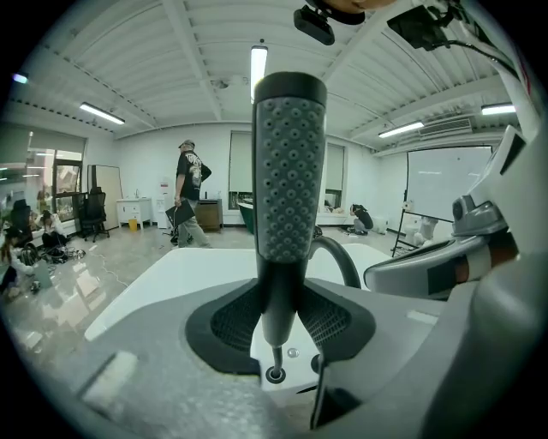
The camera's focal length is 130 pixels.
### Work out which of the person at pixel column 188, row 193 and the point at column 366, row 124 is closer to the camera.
The person at pixel column 188, row 193.

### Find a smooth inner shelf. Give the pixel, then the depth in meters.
Not in the image.

